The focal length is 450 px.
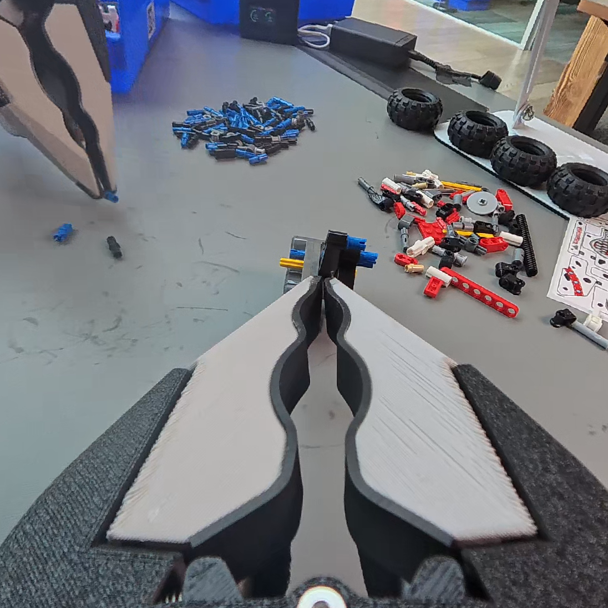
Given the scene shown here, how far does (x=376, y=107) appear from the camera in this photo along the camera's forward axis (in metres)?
0.49

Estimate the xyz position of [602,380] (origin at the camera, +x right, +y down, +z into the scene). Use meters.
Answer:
(0.170, 0.044, 0.242)

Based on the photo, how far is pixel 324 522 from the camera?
0.17m

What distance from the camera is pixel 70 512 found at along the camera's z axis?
0.220 feet

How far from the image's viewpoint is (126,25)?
40.0cm

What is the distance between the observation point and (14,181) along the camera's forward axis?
12.44 inches

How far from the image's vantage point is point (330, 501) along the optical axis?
0.18 m

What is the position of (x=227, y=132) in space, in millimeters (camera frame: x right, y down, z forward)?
(-62, -142, 388)

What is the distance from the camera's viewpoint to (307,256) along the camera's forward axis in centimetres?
23.0

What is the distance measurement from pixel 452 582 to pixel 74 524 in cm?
5.4

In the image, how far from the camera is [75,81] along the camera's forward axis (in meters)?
0.28

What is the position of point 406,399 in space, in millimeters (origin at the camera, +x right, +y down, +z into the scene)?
(21, 19, 86)

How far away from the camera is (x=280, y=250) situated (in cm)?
29.6
